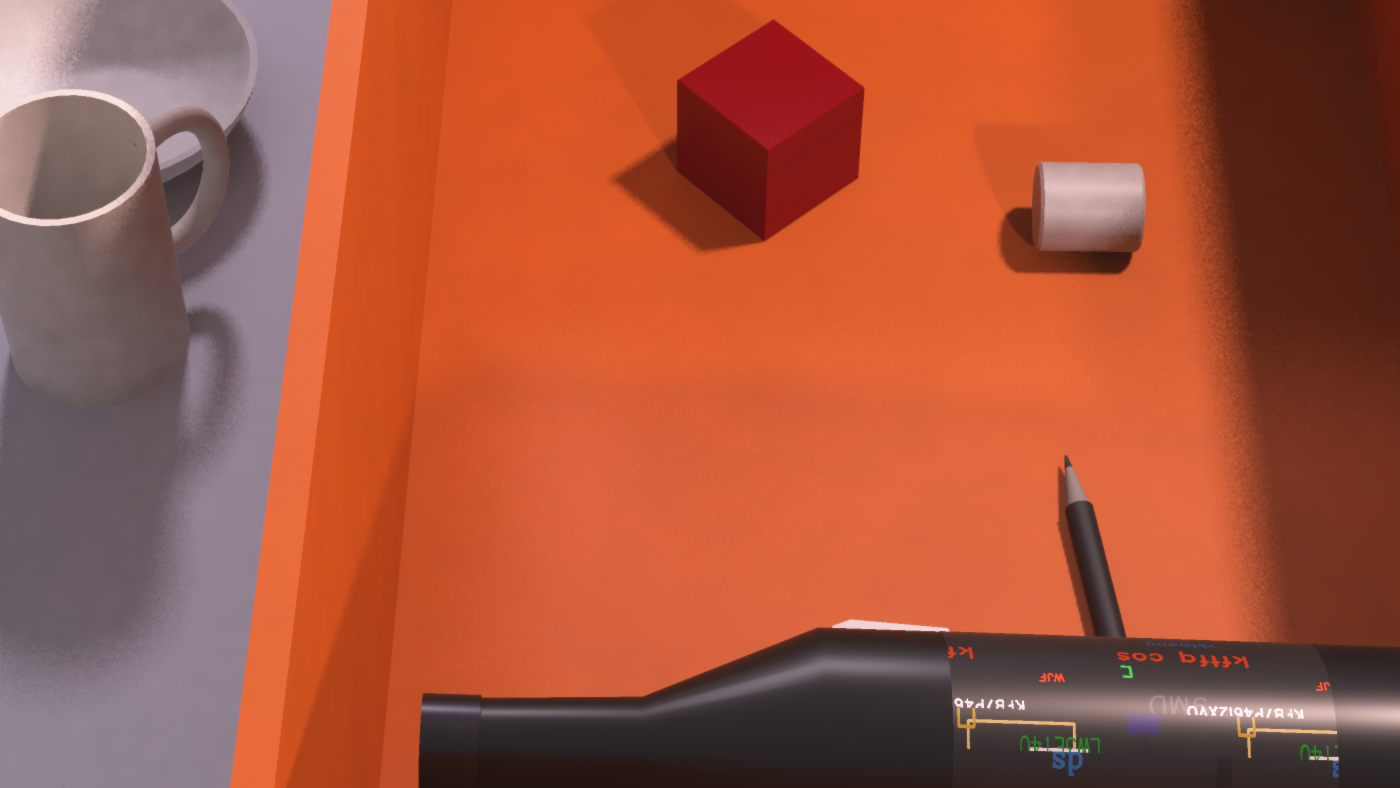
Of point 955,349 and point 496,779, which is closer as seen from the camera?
point 496,779

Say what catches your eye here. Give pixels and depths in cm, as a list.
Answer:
- cylinder [1088, 207]: 115.0 cm

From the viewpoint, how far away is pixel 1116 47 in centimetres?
124.8

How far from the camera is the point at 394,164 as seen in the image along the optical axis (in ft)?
3.397

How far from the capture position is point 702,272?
116.6 cm

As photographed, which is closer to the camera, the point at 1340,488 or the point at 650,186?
the point at 1340,488

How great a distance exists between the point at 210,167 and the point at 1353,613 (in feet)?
1.480

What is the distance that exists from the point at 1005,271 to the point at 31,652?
1.295 feet

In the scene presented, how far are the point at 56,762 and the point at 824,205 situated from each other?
14.66 inches

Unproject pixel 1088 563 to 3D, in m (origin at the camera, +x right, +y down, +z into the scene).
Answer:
(0.137, 0.060, 1.067)

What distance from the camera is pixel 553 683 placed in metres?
1.044

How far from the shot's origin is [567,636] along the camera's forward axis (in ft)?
3.467

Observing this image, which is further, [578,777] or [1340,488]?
[1340,488]

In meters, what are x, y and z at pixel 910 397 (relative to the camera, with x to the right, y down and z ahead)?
(0.079, 0.001, 1.127)

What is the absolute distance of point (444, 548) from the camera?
1.081 m

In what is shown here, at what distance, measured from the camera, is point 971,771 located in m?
0.850

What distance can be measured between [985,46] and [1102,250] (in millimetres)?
127

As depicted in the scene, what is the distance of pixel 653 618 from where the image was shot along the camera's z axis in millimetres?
1062
